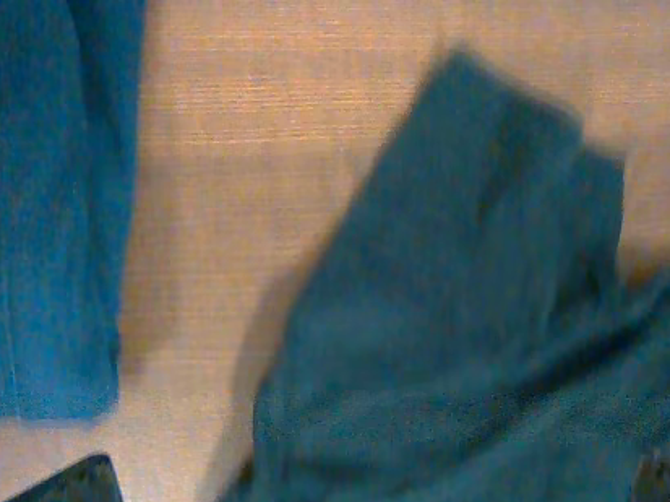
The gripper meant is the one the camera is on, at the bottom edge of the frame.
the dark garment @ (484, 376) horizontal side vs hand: Right
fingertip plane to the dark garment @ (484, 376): 6 inches
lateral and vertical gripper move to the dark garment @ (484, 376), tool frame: 2 inches to the right, 3 inches down
